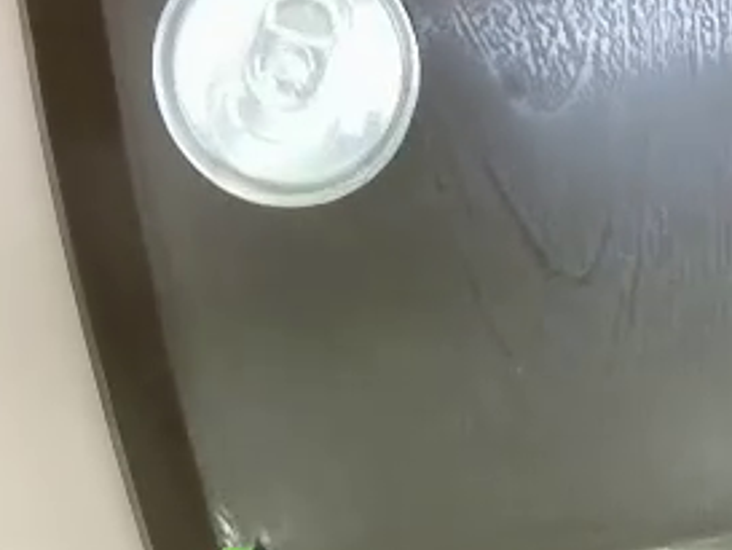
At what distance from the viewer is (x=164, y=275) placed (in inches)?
12.80

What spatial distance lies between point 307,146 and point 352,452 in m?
0.176

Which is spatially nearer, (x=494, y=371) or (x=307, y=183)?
(x=307, y=183)

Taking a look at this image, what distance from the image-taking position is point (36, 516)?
0.360 metres

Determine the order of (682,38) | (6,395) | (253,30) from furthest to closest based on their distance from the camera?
(6,395)
(682,38)
(253,30)

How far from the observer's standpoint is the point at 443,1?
29.3 cm

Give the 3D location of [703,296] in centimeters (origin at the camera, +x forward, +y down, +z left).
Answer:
(31.8, 0.8, -11.5)

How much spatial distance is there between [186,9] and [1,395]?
8.49 inches

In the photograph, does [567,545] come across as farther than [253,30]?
Yes

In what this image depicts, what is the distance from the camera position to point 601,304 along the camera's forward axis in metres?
0.320

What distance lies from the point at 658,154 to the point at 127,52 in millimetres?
175

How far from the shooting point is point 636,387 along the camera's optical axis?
329 mm

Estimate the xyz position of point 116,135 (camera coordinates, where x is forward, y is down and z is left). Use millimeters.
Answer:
(309, -45, 82)

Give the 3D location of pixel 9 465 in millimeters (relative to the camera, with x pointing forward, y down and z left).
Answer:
(353, 72, 138)

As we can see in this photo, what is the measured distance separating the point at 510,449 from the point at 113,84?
0.603 feet

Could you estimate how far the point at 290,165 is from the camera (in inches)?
7.47

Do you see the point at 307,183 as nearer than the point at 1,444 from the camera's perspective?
Yes

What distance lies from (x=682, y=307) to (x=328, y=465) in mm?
136

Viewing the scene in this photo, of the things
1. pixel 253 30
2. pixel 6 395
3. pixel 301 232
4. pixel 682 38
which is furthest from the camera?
pixel 6 395

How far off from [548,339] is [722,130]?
92 mm

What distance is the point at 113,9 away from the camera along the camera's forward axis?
0.299 meters

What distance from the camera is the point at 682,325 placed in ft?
1.055

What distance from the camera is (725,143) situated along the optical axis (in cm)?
30.2
